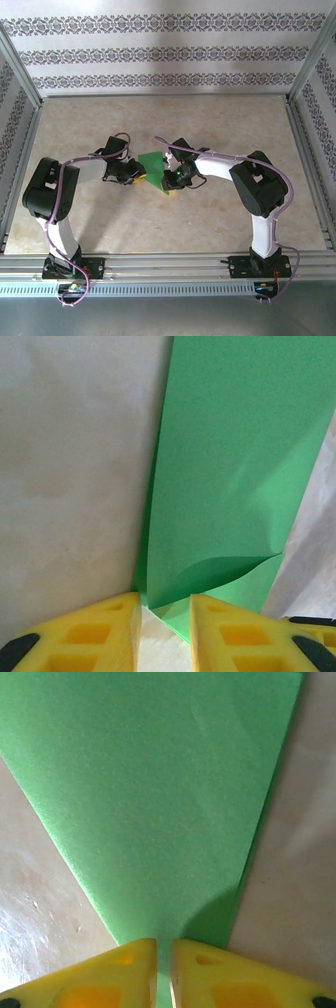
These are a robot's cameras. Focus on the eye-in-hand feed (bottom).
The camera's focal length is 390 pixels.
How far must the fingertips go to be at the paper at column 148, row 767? 0.046 m.
